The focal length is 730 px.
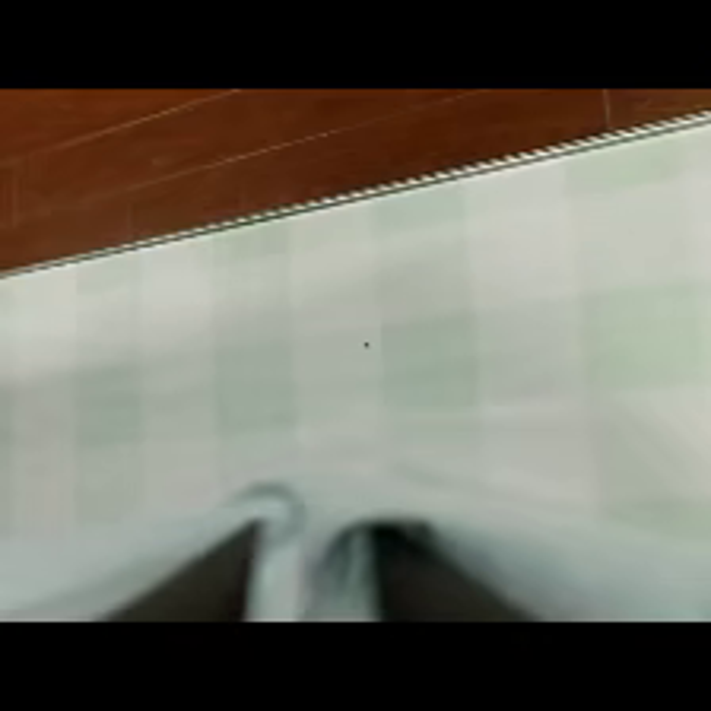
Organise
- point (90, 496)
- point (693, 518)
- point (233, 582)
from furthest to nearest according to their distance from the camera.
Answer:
point (90, 496) > point (693, 518) > point (233, 582)

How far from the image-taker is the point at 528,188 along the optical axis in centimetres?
29.5

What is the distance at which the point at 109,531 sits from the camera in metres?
0.34

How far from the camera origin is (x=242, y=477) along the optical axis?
0.32 m

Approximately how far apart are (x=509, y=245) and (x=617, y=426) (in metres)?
0.08

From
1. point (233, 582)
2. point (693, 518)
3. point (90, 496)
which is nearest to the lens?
point (233, 582)

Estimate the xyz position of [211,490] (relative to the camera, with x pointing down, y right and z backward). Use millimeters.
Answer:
(43, -44, -328)

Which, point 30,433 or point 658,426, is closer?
point 658,426

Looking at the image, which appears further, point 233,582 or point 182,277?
point 182,277

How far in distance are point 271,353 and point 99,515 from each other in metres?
0.12

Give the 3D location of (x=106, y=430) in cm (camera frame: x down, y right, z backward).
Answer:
(1.7, -9.8, -35.4)

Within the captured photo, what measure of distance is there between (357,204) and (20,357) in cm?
19.3

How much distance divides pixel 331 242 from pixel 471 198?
0.06 m

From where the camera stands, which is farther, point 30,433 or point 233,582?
point 30,433

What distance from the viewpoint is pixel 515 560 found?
0.28 metres

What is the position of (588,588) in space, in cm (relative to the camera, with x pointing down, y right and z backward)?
(7.1, 10.2, -26.5)

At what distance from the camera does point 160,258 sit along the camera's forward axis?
1.177ft

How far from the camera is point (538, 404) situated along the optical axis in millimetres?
281

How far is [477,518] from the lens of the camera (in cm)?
28.3

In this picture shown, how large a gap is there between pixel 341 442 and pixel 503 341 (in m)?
0.08

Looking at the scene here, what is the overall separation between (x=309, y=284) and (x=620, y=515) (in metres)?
0.16

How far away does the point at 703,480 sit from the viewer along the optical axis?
256 millimetres

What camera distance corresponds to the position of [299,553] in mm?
308
